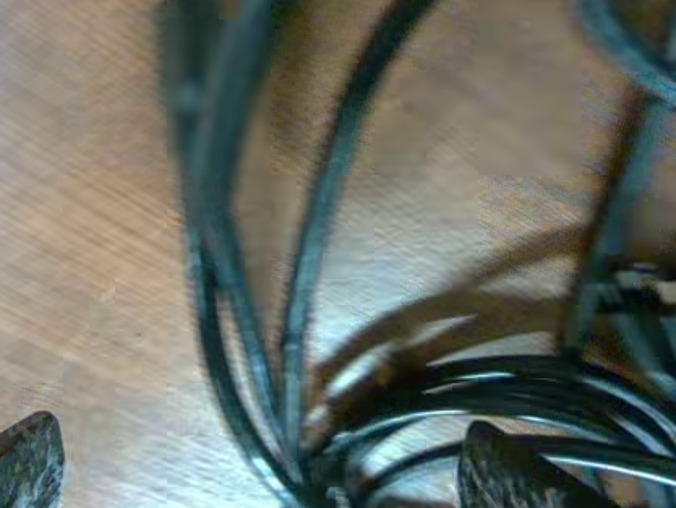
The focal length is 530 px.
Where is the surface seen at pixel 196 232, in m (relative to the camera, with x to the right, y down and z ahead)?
(-0.030, -0.004, 0.109)

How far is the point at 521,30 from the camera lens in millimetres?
111

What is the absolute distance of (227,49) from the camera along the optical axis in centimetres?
9.7

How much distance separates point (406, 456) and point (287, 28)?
120 mm

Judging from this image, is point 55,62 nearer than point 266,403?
Yes

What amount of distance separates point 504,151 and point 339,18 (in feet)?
0.153

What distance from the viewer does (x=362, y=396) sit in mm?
146

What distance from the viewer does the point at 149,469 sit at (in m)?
0.148

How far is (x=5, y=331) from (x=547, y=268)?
5.36 inches

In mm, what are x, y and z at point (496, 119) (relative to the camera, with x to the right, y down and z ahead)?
(34, -29, 118)

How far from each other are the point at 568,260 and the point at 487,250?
2.1 centimetres

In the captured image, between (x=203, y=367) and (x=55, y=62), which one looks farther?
(x=203, y=367)

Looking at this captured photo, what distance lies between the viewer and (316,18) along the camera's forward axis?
0.104m

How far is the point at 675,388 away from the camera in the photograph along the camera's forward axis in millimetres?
142

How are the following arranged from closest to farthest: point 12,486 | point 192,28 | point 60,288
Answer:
point 12,486 < point 192,28 < point 60,288

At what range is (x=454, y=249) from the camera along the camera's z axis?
0.131 m

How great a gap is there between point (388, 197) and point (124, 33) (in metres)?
0.066

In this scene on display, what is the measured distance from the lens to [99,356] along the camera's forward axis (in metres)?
0.129

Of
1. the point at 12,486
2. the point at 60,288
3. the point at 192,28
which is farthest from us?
the point at 60,288

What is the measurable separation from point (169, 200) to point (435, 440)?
101 mm

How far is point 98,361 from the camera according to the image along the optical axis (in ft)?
0.427

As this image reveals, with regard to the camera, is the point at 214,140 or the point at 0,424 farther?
the point at 0,424

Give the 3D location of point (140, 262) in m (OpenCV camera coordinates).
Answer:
(-0.047, 0.002, 0.120)
